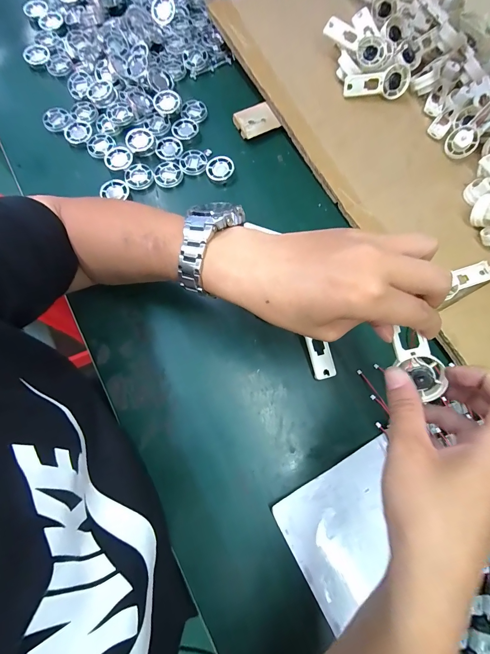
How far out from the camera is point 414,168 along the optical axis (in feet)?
1.42

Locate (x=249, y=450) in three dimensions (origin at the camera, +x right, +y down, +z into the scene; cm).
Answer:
(0.5, 13.7, 33.8)

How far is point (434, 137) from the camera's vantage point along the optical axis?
44.8 cm

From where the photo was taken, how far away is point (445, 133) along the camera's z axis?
1.477ft

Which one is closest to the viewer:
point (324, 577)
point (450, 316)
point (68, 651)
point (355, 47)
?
point (68, 651)

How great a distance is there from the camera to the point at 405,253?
0.20m

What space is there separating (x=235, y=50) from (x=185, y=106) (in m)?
0.12

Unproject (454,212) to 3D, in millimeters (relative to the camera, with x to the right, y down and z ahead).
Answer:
(283, -154, 411)

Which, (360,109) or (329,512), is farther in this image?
(360,109)

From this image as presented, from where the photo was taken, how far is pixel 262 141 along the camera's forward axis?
1.471 feet

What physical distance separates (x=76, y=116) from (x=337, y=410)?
21.62 inches

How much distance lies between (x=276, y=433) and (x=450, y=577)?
0.627ft

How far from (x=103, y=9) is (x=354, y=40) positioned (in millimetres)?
412

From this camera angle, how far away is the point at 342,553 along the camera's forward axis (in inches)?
12.15

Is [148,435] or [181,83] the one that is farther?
[181,83]

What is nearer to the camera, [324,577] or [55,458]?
[55,458]

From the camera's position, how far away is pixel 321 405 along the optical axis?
353 mm

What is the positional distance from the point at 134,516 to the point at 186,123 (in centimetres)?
50.1

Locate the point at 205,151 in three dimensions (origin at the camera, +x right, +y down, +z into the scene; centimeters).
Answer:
(-5.7, -25.5, 44.3)

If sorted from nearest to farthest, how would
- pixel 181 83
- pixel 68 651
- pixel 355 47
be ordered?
1. pixel 68 651
2. pixel 355 47
3. pixel 181 83

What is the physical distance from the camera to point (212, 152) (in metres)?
0.44

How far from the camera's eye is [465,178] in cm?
43.7

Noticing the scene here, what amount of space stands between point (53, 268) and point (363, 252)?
26.8 cm
